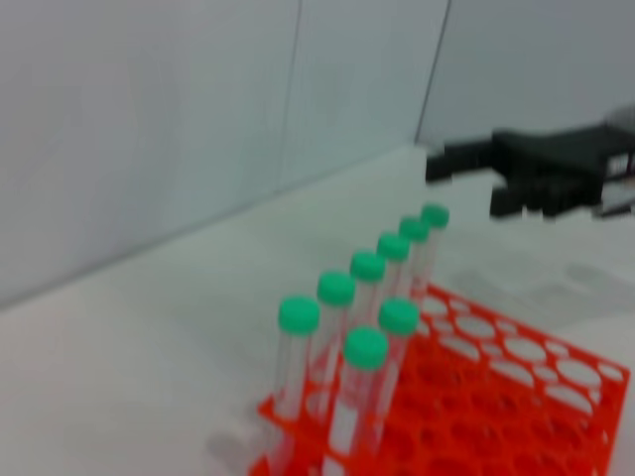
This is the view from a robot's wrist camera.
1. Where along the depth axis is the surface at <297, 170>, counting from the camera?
73 centimeters
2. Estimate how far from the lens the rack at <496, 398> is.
39 centimeters
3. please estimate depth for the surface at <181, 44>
51 centimeters
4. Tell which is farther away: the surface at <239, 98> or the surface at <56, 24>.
The surface at <239, 98>
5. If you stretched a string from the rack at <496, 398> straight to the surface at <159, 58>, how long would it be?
36 centimeters
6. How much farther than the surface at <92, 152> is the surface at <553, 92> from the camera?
40 centimeters
